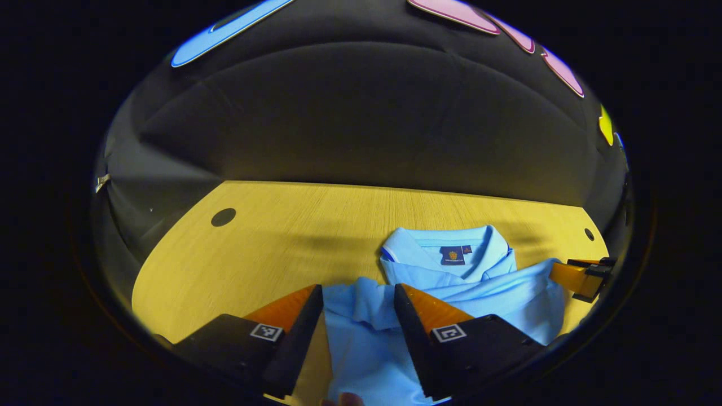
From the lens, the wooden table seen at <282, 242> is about 0.218 metres away.
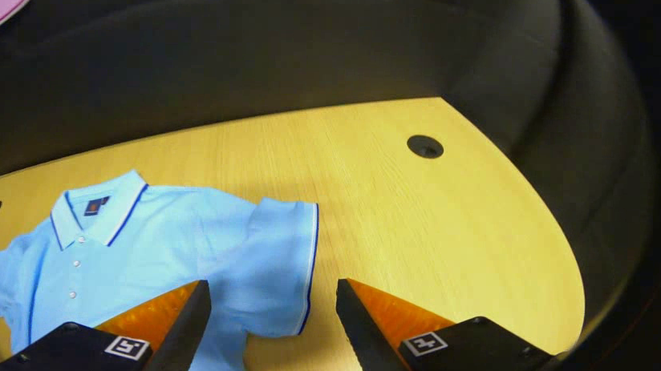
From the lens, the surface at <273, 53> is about 0.286 metres away.
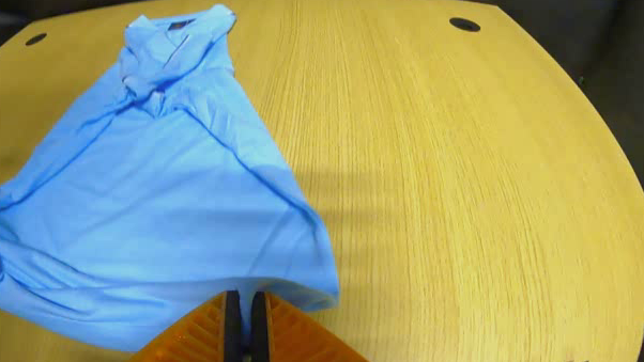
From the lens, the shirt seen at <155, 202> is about 0.236 metres away.
